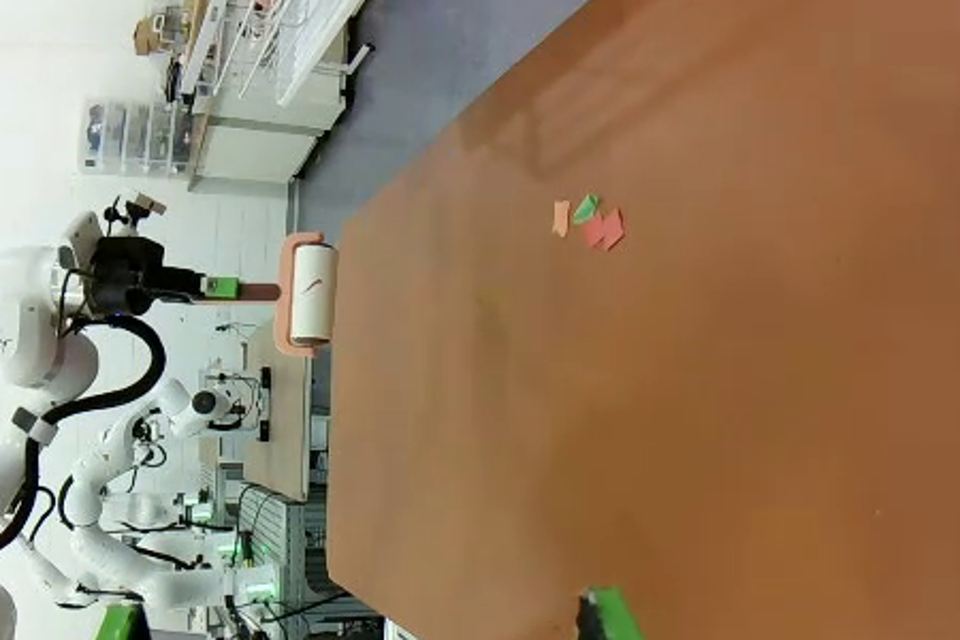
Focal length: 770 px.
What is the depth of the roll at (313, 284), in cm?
84.5
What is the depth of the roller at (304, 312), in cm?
83.8
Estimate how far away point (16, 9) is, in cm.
319.9
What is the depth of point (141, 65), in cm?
374.9
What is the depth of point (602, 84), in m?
0.58
